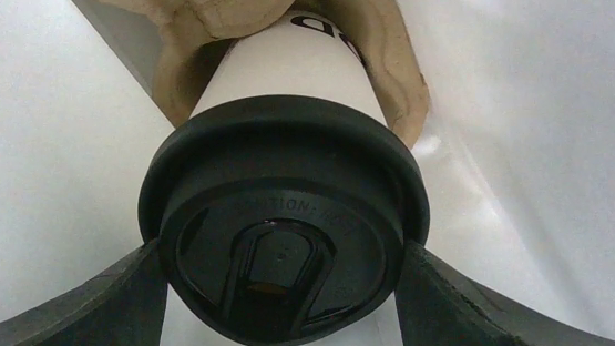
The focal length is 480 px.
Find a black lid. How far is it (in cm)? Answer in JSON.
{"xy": [285, 199], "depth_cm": 12.1}
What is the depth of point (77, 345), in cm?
6.7
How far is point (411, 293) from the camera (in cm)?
10.1
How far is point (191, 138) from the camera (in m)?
0.126
